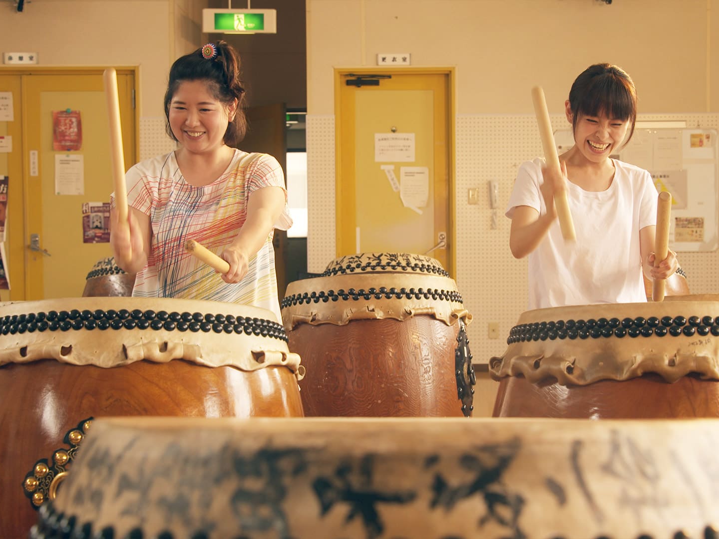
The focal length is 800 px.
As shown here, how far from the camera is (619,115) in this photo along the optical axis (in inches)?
65.3

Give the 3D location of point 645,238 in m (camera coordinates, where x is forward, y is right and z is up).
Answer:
(1.74, 0.63, 0.07)

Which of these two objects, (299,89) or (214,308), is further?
(299,89)

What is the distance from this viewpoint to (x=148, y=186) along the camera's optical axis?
1651mm

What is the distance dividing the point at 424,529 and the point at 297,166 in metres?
8.26

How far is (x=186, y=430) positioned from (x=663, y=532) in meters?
0.23

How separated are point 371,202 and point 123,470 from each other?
225 inches

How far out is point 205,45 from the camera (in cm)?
165

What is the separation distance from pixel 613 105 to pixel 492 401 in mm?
3299

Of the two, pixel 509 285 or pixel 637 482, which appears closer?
pixel 637 482

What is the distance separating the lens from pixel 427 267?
2365mm

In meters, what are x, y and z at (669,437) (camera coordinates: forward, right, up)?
(0.38, 0.15, -0.08)

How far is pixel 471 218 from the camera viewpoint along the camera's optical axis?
19.6 feet

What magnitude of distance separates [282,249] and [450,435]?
6690 millimetres

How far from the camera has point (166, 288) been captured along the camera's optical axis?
1.62 m

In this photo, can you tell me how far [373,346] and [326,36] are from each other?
181 inches

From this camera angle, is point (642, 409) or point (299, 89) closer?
point (642, 409)

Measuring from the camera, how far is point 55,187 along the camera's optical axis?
6.06 meters

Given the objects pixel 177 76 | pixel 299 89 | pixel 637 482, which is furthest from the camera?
pixel 299 89

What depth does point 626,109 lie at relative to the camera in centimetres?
166

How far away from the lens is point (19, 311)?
1.01 meters

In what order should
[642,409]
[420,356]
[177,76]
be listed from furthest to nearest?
[420,356], [177,76], [642,409]

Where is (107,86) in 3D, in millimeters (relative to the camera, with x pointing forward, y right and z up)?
(1180, -370, 268)
